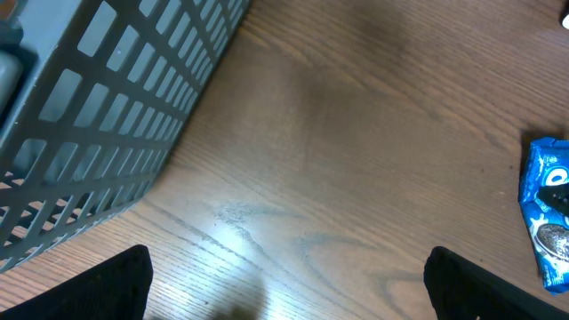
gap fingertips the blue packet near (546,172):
16 inches
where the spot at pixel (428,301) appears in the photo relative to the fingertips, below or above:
below
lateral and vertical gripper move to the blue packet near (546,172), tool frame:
right: 13 inches, down: 4 inches
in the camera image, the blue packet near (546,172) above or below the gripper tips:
above
